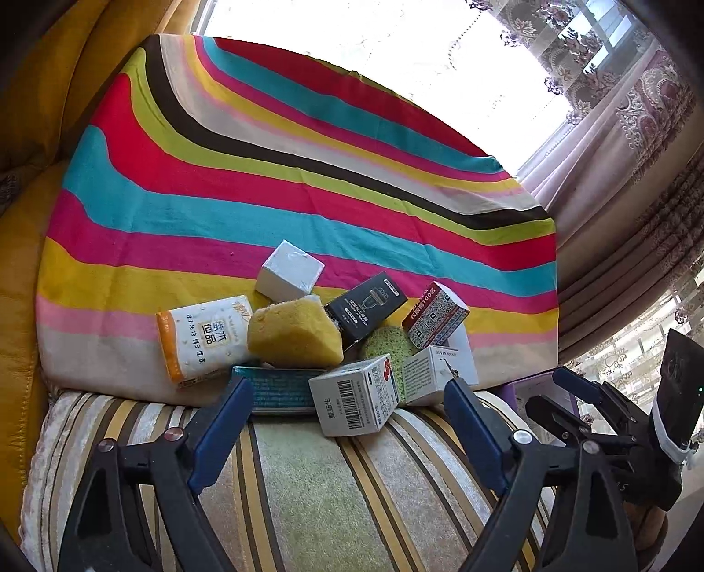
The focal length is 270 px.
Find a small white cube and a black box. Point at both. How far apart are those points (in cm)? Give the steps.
Small white cube: at (288, 275), depth ≈ 21.6 cm
Black box: at (365, 308), depth ≈ 22.9 cm
Offset in the image plane ≈ 6.9 cm
Depth offset = 22.9 - 21.6 = 1.3 cm
Distance = sqrt(offset in the image plane^2 + depth offset^2) = sqrt(6.9^2 + 1.3^2) = 7.0 cm
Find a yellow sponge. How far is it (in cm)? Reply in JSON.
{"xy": [295, 335], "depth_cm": 15.4}
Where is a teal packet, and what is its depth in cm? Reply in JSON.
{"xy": [277, 387], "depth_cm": 17.0}
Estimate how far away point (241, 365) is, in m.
0.17
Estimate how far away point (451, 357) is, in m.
0.22
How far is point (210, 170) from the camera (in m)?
0.28
